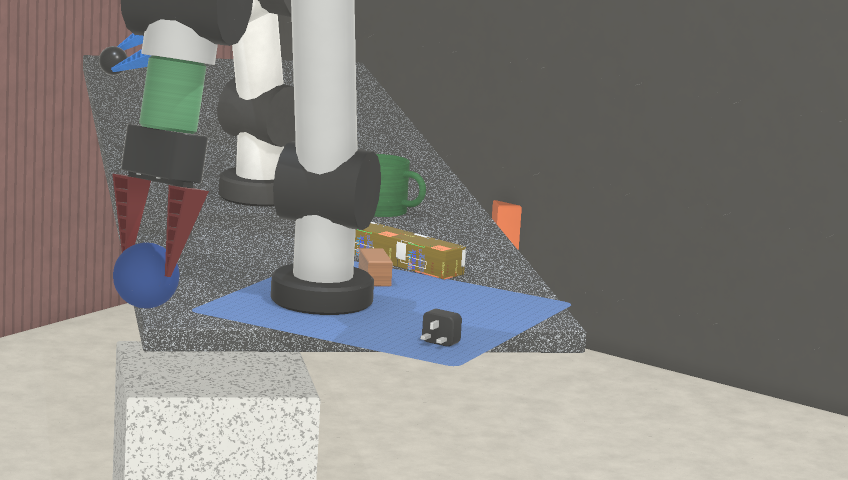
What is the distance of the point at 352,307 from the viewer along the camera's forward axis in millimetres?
2958

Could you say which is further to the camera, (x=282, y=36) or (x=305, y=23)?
(x=282, y=36)

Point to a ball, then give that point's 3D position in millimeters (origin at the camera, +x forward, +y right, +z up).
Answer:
(111, 59), at (3220, -426, 246)

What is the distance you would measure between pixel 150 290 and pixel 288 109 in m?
1.07

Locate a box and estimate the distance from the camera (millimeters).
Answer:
(414, 250), 3169 millimeters

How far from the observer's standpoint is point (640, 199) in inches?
233.76

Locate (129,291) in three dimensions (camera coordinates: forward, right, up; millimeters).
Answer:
(2441, -304, -53)

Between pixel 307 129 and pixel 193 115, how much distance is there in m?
0.47

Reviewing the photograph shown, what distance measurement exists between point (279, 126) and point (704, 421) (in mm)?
2376

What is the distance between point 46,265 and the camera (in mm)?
5988

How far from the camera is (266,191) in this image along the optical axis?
11.396 ft

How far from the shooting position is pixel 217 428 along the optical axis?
432.8cm

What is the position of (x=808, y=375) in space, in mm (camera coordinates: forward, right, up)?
(5737, 933, -329)

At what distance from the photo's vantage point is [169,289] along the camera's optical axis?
245.1cm

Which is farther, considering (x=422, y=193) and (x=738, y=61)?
(x=738, y=61)

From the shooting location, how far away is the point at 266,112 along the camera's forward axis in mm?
3438

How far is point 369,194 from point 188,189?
58.1 cm

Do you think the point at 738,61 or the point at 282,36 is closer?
the point at 738,61

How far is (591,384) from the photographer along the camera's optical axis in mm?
5819
